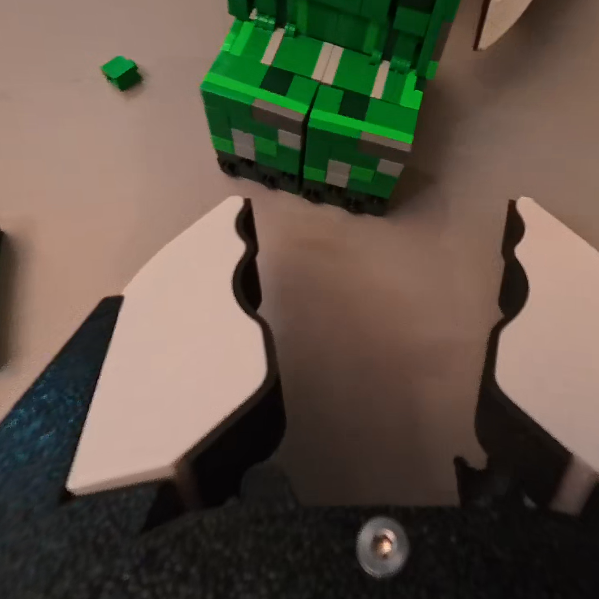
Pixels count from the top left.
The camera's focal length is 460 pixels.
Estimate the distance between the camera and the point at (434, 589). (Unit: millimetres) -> Somewhere near 50 mm.
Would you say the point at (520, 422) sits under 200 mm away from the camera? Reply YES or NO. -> YES
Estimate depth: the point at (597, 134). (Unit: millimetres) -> Estimated at 190 mm.
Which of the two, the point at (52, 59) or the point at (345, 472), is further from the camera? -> The point at (52, 59) is farther.
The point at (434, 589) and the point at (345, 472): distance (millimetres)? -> Around 110 mm.
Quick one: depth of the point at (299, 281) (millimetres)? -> Roughly 171 mm from the viewpoint.
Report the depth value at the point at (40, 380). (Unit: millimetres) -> Looks like 83 mm.
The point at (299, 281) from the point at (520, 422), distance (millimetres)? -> approx 113 mm
